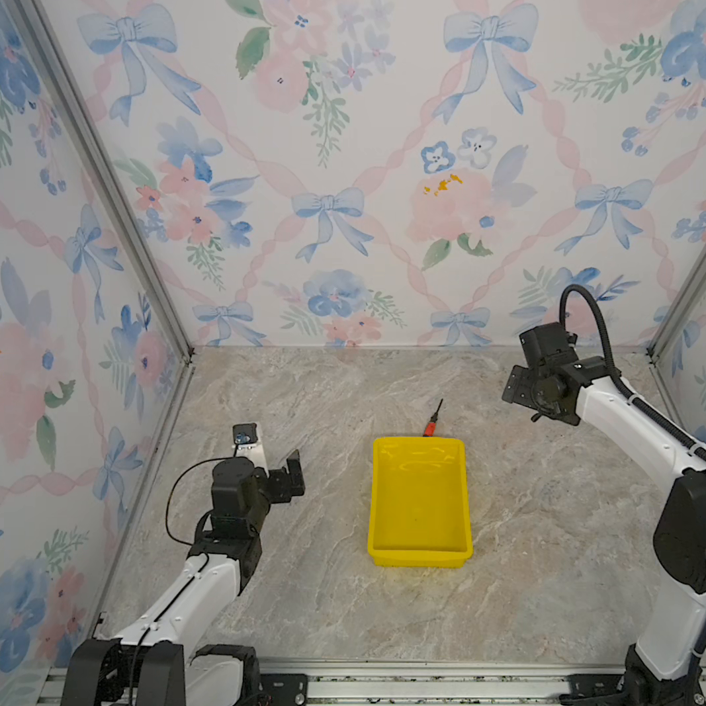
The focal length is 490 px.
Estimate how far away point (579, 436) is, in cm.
106.9
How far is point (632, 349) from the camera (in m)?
1.251
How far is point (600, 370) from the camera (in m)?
0.661
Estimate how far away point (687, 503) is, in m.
0.491
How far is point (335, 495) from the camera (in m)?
0.981
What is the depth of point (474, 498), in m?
0.975
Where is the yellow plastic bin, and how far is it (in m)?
(419, 511), 0.955 m
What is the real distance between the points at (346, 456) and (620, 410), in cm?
58.5
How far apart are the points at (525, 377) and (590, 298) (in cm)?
20.0
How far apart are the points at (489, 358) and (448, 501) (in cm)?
45.1
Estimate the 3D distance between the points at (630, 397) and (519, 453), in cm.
46.2
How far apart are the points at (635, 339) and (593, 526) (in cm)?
55.1
